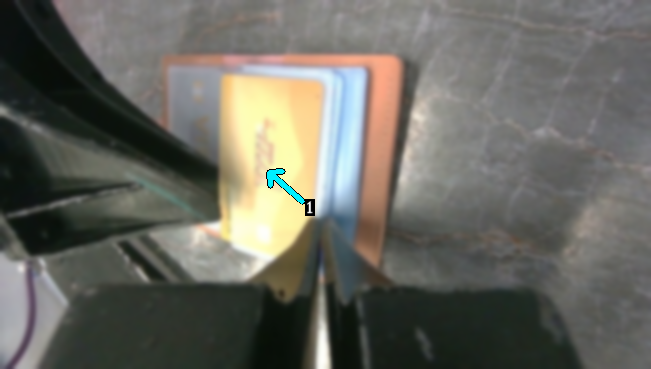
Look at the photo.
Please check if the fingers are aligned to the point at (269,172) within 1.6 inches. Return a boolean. True
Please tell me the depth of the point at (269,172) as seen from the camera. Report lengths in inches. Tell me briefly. Somewhere near 6.2 inches.
